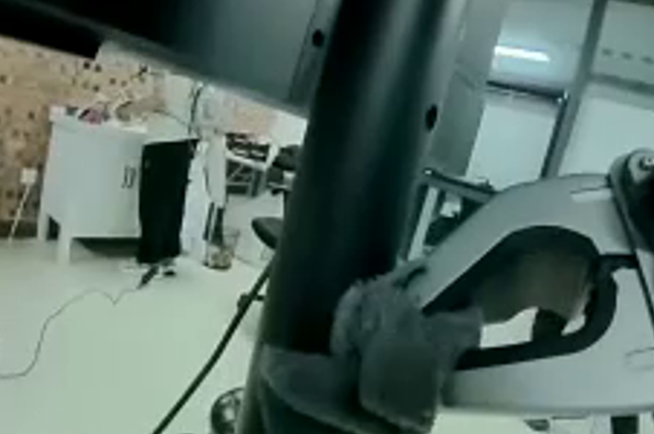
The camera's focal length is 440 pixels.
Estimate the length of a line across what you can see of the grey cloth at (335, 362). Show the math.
Real span ≈ 8.0 cm
Endpoints: (258, 371), (476, 346)
Span in pixels = √((476 - 258)² + (371 - 346)²) = 219 px
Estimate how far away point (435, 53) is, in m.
0.16
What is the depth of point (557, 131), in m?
2.88
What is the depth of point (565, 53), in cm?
291.4
